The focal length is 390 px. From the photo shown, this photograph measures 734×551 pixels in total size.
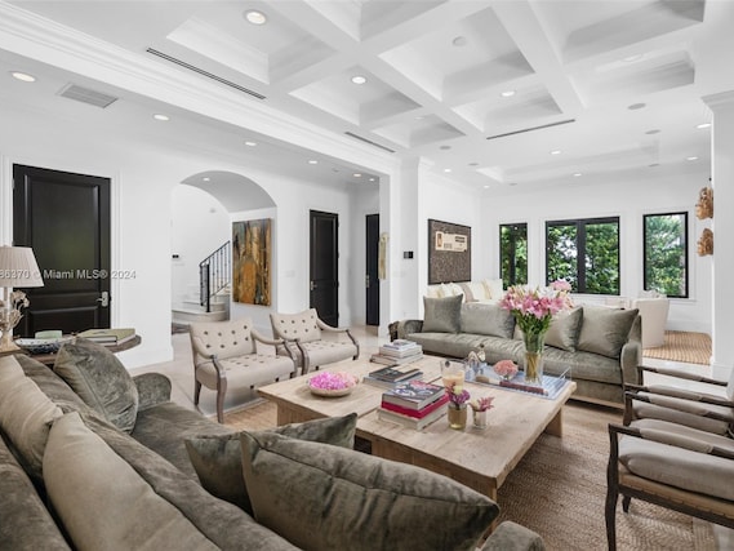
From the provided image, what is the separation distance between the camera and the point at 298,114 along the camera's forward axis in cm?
448

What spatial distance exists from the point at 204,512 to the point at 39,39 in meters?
3.52

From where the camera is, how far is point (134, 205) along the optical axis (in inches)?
195

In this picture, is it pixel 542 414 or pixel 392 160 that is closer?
pixel 542 414

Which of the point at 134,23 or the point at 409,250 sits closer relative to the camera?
the point at 134,23

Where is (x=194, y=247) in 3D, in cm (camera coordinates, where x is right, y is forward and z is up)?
(-434, 1014, 72)

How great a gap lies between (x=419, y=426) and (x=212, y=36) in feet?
11.0

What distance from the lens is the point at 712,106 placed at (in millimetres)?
3931

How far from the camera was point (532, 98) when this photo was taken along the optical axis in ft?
14.8

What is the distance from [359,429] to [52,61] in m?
3.32

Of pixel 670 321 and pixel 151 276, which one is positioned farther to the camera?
pixel 670 321

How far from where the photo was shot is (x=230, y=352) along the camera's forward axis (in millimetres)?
3717

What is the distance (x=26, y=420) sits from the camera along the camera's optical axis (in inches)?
47.0

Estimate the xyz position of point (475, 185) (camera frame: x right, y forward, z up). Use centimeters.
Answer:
(226, 811, 188)

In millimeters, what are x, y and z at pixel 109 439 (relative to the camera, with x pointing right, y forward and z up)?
(-677, 1067, -431)

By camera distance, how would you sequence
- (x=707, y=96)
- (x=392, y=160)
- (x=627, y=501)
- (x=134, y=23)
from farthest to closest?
(x=392, y=160) > (x=707, y=96) > (x=134, y=23) > (x=627, y=501)

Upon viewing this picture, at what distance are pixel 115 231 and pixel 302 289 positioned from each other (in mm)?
3098

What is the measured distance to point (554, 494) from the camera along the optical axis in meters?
2.13

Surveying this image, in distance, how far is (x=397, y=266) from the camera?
6.52 meters

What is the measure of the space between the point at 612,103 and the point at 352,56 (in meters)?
2.89

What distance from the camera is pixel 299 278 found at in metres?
7.14

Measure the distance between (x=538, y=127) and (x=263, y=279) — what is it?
192 inches

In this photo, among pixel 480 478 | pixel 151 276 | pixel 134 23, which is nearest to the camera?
pixel 480 478
